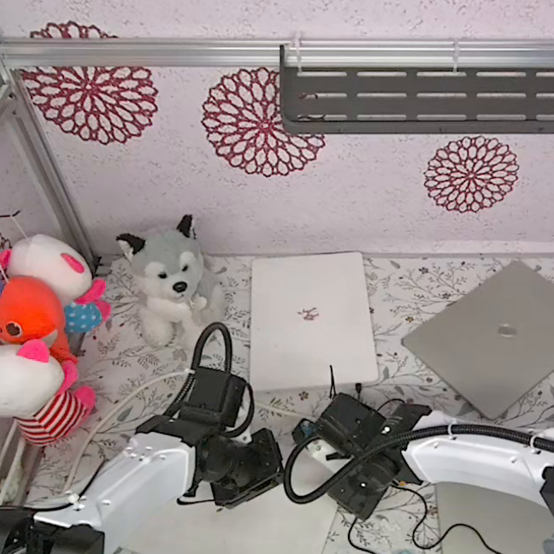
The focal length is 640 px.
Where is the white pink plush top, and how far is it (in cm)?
(50, 258), 95.2 cm
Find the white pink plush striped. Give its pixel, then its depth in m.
(29, 383), 0.821 m
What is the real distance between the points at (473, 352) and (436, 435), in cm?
46.0
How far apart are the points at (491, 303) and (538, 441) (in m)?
0.63
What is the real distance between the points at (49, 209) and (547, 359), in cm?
91.4
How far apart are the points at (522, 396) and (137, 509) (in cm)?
66.2
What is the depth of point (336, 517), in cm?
90.3
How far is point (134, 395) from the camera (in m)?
1.03
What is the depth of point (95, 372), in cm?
107.2
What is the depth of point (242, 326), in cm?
113.3
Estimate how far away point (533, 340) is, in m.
1.11
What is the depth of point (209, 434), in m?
0.67
